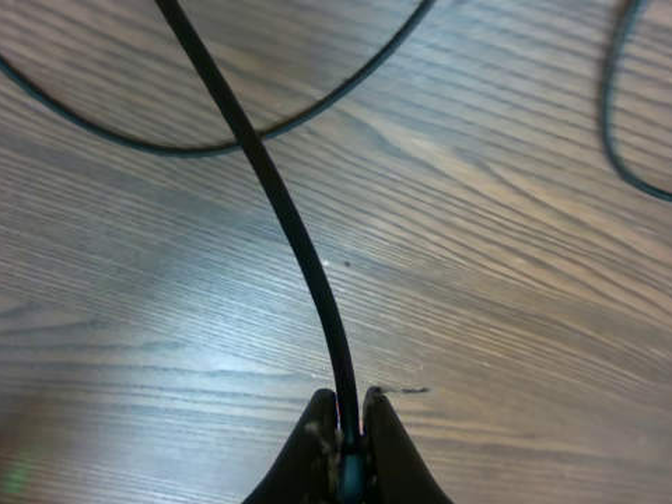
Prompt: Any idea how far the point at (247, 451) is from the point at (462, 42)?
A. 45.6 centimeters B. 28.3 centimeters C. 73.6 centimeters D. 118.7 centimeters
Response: B

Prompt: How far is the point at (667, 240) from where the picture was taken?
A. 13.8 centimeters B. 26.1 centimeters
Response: B

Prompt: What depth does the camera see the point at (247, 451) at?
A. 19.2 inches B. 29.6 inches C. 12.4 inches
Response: C

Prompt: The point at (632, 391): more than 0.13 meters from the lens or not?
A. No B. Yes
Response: B

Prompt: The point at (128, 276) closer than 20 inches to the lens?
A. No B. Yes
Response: B

